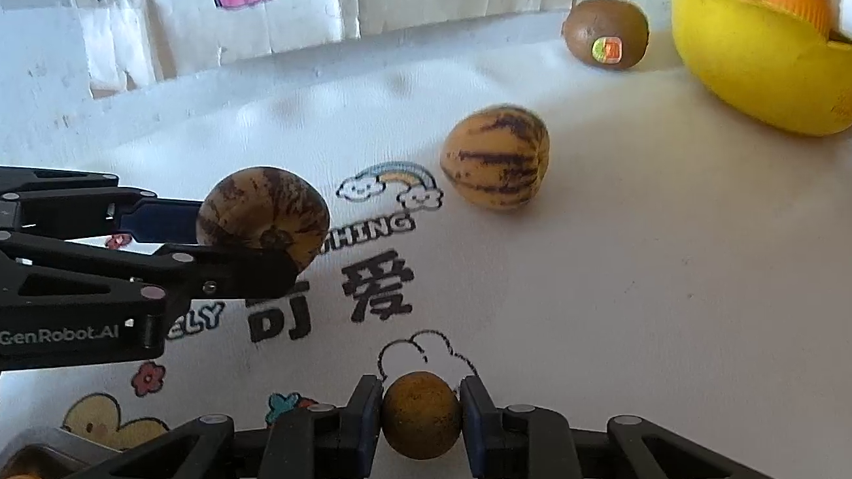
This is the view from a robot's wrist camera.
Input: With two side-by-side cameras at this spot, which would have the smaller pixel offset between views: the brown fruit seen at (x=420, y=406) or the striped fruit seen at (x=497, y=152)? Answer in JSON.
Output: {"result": "the striped fruit"}
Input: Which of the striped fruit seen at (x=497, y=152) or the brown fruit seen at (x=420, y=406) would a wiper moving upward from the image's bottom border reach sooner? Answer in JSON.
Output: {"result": "the brown fruit"}
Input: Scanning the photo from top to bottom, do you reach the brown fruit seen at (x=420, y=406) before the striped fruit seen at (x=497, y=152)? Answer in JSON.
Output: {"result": "no"}
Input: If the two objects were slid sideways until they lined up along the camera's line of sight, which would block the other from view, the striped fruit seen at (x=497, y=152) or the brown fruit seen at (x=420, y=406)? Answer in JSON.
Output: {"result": "the brown fruit"}
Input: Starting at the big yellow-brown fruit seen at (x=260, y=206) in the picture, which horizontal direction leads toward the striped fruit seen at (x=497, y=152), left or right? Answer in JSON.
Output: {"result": "right"}
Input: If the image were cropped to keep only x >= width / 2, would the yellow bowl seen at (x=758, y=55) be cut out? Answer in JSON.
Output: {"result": "no"}
